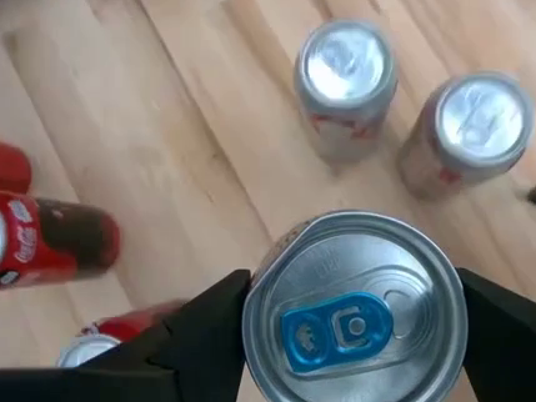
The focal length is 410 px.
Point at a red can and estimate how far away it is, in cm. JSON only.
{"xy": [10, 239], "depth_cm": 24.6}
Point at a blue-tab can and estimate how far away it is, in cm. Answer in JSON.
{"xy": [354, 318], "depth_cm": 9.2}
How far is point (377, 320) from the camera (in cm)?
9.2
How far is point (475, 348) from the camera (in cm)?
9.1
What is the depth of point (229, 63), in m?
0.371
